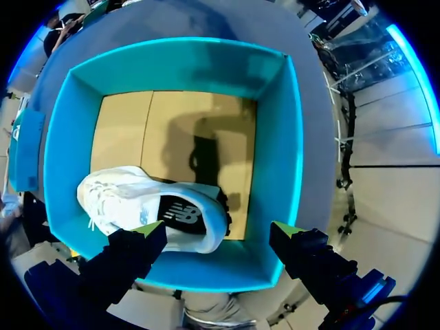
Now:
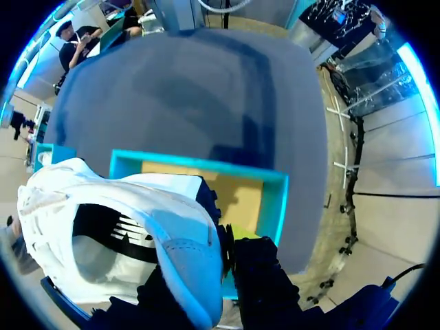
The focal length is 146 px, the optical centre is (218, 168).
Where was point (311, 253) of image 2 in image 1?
[328, 214]
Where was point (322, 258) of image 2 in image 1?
hidden
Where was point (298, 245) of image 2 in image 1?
[313, 200]
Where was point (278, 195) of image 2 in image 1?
[282, 87]
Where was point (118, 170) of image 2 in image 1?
[70, 90]
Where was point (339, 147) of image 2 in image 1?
hidden
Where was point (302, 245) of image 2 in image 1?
[318, 200]
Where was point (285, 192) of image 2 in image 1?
[293, 72]
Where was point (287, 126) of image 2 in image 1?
hidden
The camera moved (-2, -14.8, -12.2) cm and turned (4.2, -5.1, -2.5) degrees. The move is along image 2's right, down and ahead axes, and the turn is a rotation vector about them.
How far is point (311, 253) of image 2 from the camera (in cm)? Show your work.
Same point in image 1: (328, 214)
Lens distortion: too large to triangulate
Depth by eye ≈ 37.4 cm
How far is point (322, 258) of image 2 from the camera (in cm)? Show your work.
Same point in image 1: hidden, so can't triangulate
Depth by eye ≈ 109.0 cm
